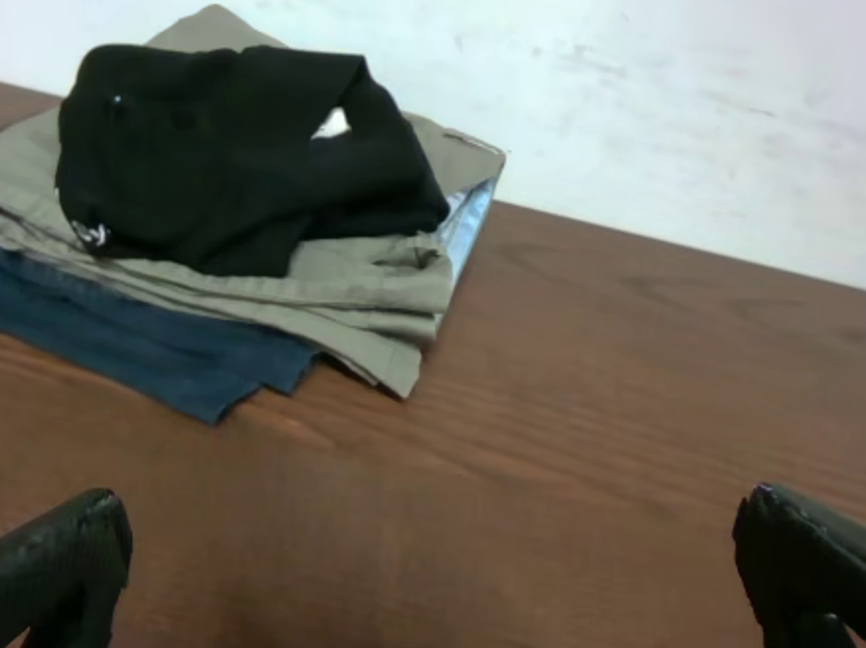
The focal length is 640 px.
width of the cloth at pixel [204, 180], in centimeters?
20.0 cm
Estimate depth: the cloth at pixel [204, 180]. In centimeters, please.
33.1 cm
